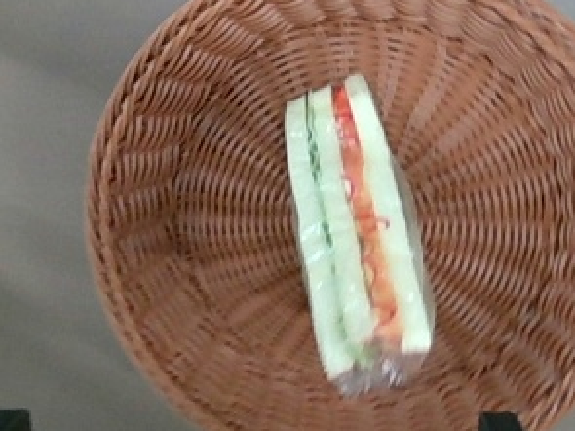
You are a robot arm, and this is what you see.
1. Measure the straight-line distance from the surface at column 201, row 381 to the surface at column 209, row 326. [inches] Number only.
1.3
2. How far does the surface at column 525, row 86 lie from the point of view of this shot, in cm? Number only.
39.1
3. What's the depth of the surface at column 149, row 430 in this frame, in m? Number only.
0.502
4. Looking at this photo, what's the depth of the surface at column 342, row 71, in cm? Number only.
40.4
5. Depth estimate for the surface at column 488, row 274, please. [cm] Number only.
42.4
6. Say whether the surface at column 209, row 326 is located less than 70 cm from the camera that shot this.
yes
